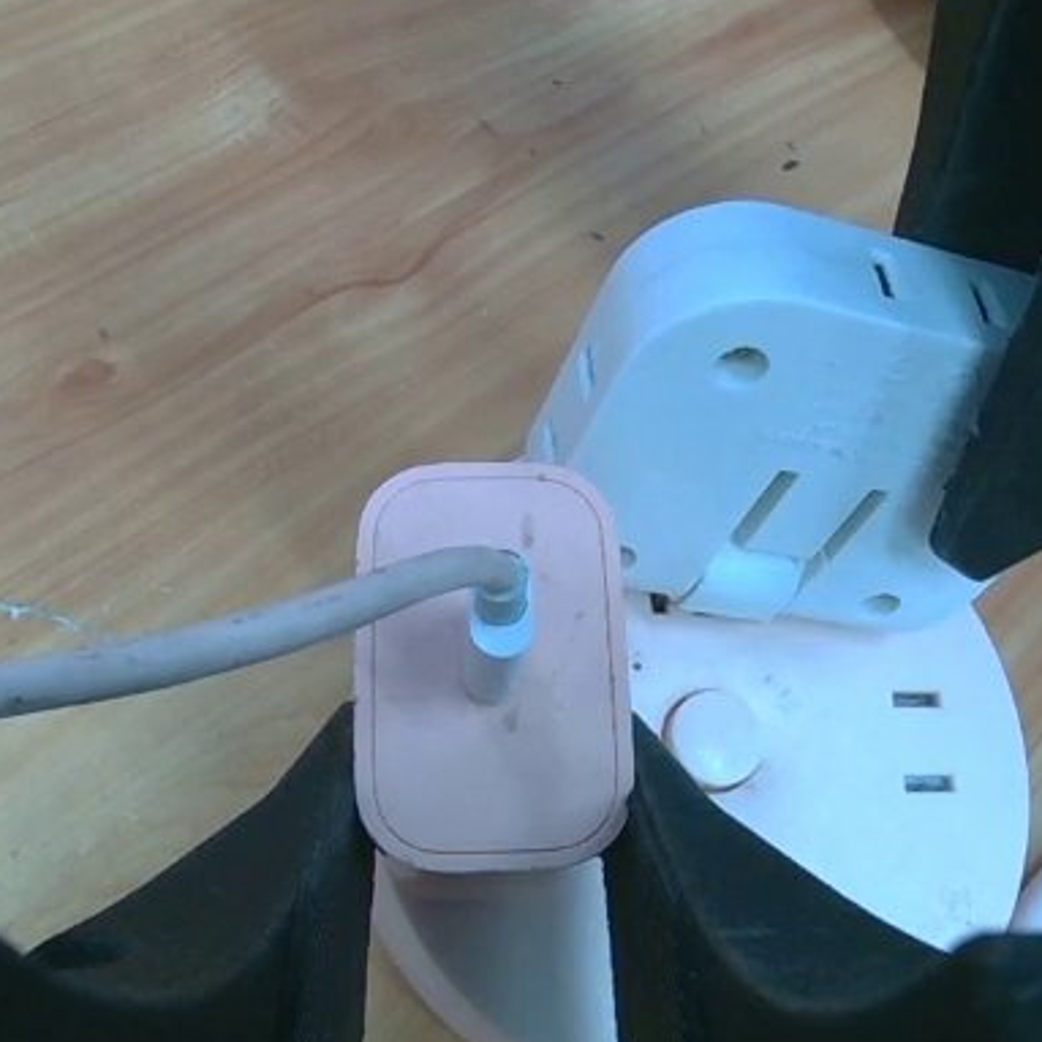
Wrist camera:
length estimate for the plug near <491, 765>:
4.1 cm
